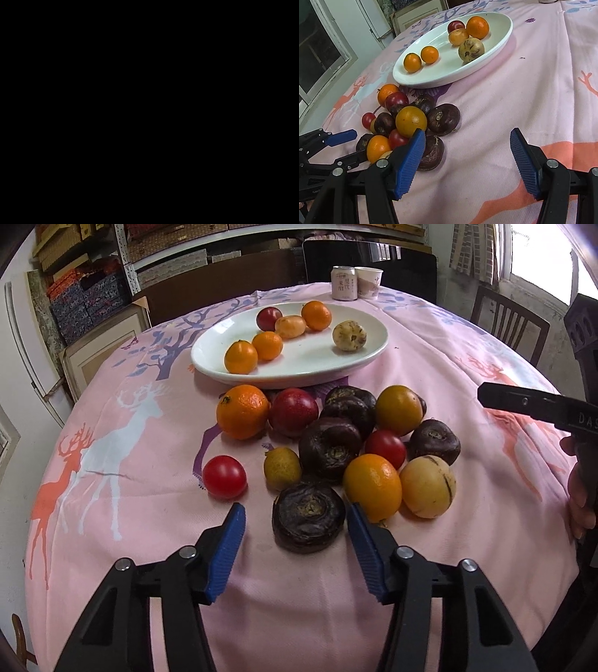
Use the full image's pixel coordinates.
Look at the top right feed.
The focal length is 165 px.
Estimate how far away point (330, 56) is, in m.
1.04
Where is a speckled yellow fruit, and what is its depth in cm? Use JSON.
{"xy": [471, 49], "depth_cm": 24.2}
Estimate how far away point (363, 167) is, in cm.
18.5
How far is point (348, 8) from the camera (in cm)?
105.4
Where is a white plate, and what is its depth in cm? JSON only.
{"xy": [443, 69], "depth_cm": 29.2}
